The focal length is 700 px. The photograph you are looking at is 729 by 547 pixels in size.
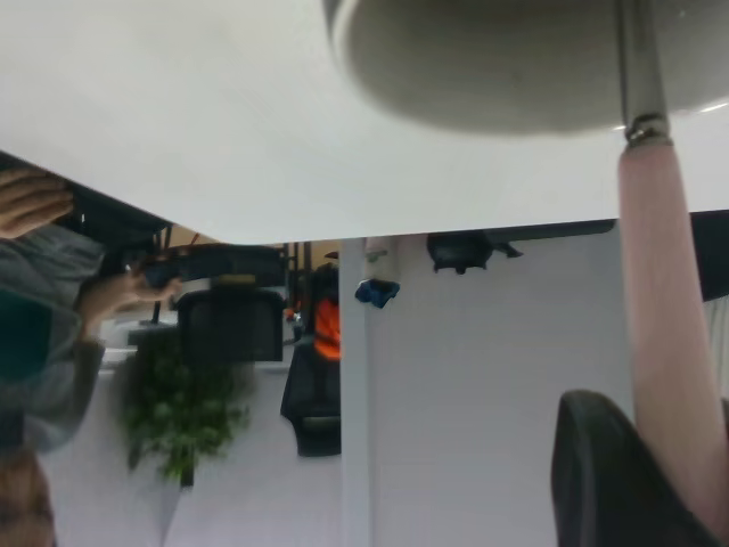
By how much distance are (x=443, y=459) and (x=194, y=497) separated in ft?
16.972

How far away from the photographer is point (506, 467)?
1.458 metres

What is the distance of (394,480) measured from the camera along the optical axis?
1.530m

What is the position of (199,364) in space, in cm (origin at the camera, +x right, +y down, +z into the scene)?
(-74.9, 36.0, 304.5)

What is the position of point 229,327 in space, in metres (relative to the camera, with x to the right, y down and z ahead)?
(-0.623, 0.202, 3.052)

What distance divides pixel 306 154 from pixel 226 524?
6134 millimetres

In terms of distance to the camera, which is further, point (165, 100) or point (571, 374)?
point (571, 374)

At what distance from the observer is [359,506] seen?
155.1 centimetres

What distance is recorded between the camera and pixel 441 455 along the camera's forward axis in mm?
1503

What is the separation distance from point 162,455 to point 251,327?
3.528m

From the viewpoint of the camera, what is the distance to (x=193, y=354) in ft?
10.012

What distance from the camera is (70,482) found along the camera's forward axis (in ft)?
17.333

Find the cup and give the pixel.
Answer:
(501, 56)

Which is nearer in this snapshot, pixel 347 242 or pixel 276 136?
pixel 276 136

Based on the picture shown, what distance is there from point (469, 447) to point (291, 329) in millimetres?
1954

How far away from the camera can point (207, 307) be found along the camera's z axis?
306.1cm

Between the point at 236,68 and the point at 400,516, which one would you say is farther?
the point at 400,516

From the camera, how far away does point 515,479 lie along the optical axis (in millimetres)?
1450
